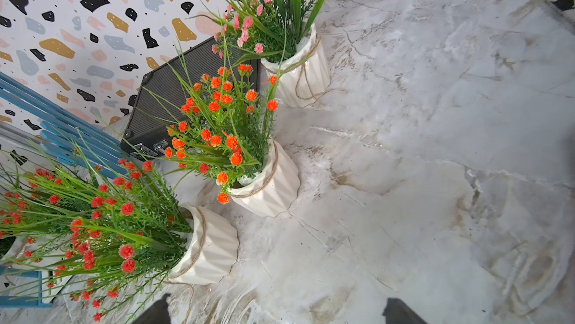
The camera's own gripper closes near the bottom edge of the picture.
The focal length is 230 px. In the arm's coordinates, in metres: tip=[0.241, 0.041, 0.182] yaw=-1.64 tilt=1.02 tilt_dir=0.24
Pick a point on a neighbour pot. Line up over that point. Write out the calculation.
Neighbour pot: pixel (304, 82)
Spot straight below the gripper: (352, 311)
Error right in the image: about -0.023 m
Error up in the image: about 0.274 m
Image right, in the arm's axes = (cos(yaw), sin(yaw)) = (cos(-1.64), sin(-1.64)) = (-0.069, -0.998)
Image up, in the arm's axes = (-sin(yaw), cos(yaw)) = (0.998, -0.069)
Move = error right * image right + error up * image up = -0.023 * (-0.069, -0.998) + 0.274 * (0.998, -0.069) = (0.275, 0.004) m
Target = tip + move = (0.241, 0.041) + (0.275, 0.004) = (0.516, 0.045) m
Distance to move = sqrt(0.275^2 + 0.004^2) = 0.275 m
Lined up already (within 0.02 m)? 0.275 >= 0.02, so no
